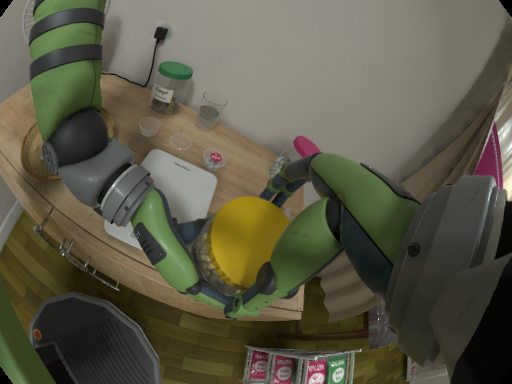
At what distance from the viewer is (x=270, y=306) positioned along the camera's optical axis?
0.329m

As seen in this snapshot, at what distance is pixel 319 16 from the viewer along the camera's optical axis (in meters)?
0.309

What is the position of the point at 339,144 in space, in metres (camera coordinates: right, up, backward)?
(0.288, 0.164, -0.586)

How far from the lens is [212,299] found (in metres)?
0.163

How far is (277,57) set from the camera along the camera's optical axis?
1.372 ft

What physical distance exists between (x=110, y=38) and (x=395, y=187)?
84.4 cm

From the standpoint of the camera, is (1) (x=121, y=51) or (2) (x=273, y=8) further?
(1) (x=121, y=51)

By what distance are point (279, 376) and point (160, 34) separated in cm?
142.4

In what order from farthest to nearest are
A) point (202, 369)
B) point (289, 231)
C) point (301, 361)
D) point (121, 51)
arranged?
point (202, 369) > point (301, 361) > point (121, 51) > point (289, 231)

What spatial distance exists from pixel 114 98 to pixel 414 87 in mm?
927

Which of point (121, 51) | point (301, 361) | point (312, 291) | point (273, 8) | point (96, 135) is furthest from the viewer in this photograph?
point (312, 291)

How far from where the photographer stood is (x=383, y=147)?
0.553 m

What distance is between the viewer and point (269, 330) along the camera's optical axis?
995 mm

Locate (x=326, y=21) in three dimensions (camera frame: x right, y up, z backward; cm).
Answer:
(18.3, 44.3, -31.5)

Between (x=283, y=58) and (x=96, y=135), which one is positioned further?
(x=283, y=58)

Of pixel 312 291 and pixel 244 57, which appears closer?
pixel 244 57

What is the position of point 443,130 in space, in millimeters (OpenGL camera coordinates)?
(714, 234, -424)

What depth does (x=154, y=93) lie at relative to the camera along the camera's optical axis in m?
0.407

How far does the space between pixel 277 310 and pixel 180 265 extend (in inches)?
10.66

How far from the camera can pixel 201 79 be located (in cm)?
48.8

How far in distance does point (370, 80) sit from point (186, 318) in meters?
1.321

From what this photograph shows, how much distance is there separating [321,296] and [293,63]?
162.5 centimetres

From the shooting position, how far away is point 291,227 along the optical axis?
88 millimetres
